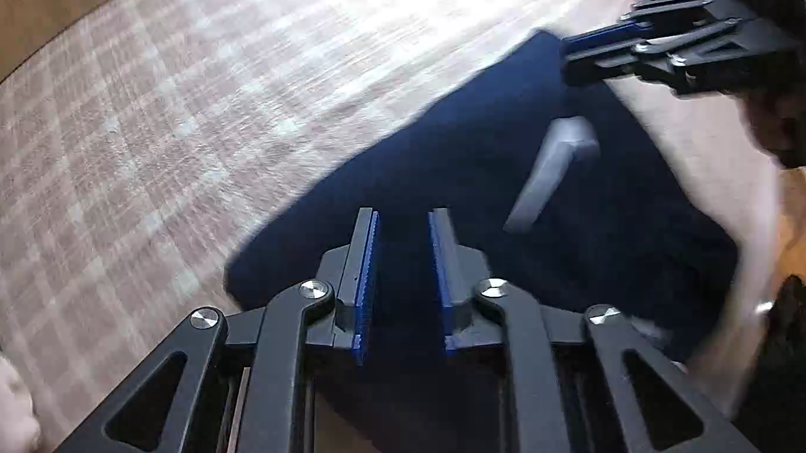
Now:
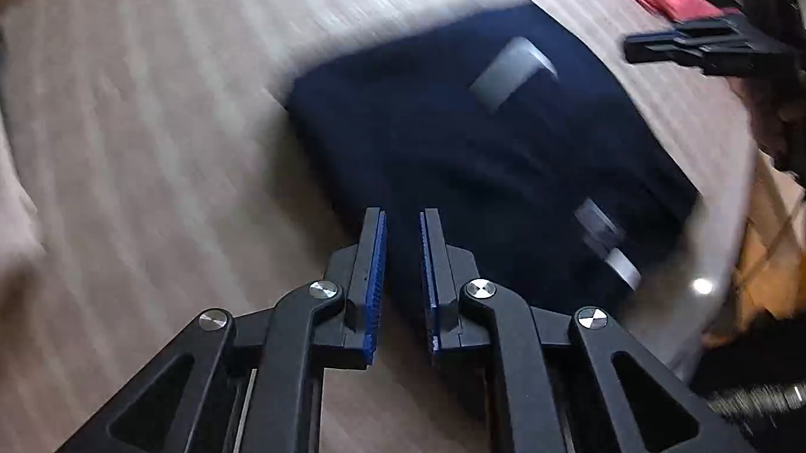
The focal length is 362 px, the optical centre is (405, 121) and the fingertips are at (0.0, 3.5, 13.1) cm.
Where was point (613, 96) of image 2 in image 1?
[644, 155]
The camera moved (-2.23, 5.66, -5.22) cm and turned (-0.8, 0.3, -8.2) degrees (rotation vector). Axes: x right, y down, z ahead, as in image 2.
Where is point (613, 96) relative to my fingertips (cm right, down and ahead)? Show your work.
Same point in image 1: (644, 155)
Lens distortion: too large to triangulate
Depth by eye ≈ 25.1 cm
Right of the camera ≈ 16.4 cm
Down from the camera ≈ -1.9 cm
From the fingertips = (right, down, depth) − fingertips = (16.4, -1.9, 25.1) − (0.0, 3.5, 13.1) = (16.4, -5.4, 12.0) cm
Between the fingers? no
